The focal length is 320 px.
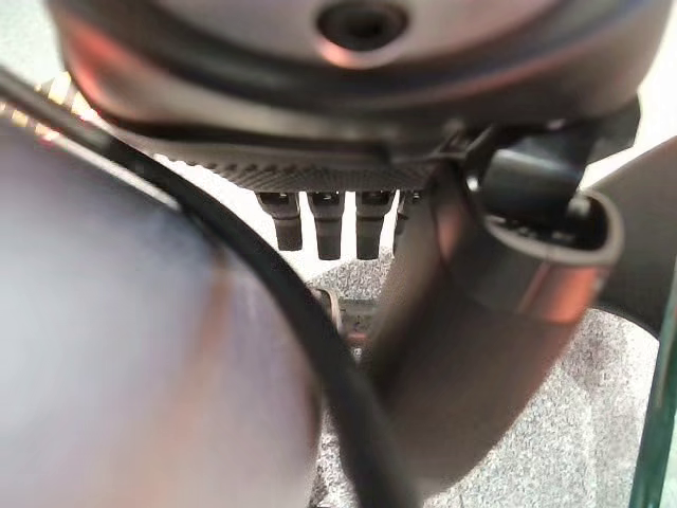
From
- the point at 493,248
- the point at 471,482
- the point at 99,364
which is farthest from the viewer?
the point at 471,482

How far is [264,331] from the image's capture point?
76mm

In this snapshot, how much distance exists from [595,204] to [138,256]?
89 mm

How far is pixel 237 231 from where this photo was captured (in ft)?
0.253

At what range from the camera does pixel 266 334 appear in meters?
0.076

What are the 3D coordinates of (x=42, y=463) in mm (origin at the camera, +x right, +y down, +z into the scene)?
(-71, 44, 72)

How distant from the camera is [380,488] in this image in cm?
6.7

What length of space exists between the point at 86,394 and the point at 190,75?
8.1 cm

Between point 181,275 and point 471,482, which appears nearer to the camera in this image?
point 181,275

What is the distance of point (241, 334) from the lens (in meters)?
0.071

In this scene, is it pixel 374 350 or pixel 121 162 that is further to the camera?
pixel 374 350

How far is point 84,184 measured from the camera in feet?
0.214

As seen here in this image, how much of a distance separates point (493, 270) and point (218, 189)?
0.528 meters

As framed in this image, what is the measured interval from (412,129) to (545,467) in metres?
0.621

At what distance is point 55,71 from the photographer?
1.710ft

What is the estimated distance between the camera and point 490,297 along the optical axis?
0.064m

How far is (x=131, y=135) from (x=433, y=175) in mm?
63

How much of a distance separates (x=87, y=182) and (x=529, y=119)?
0.281 ft

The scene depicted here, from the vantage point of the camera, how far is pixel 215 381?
0.063 metres

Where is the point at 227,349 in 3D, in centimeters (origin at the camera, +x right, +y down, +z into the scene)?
(-2.6, 1.7, 6.7)

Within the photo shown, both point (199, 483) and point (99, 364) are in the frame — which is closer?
point (199, 483)

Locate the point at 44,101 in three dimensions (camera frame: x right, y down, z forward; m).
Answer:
(-0.093, -0.051, 0.095)

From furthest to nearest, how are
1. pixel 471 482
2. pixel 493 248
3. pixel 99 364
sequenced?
pixel 471 482 → pixel 99 364 → pixel 493 248
